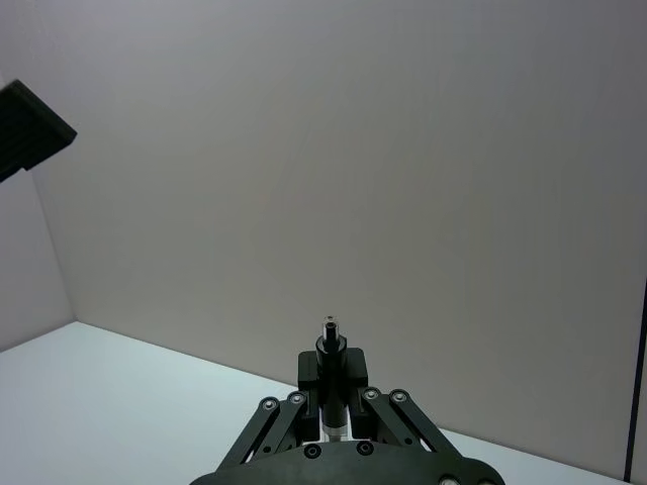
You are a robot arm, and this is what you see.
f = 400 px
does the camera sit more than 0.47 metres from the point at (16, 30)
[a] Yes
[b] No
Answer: [a]
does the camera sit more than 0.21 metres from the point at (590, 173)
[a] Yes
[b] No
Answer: [a]
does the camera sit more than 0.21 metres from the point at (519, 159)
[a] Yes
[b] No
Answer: [a]
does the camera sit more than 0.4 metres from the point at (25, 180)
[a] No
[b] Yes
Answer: [b]
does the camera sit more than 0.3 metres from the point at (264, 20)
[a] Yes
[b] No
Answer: [a]
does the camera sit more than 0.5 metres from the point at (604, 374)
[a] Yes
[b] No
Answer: [b]
